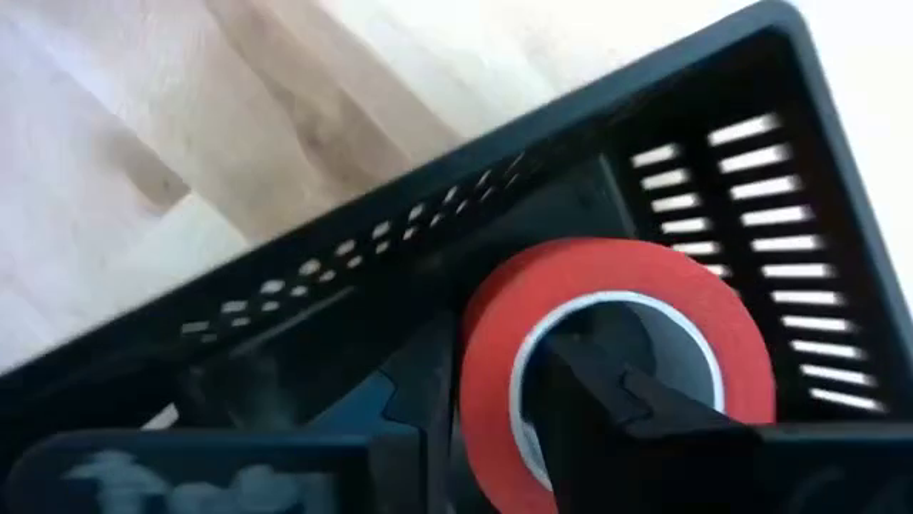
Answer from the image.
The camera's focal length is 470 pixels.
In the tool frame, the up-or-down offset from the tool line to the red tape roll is 2.2 cm up.
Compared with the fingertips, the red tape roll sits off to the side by 1.1 cm right.
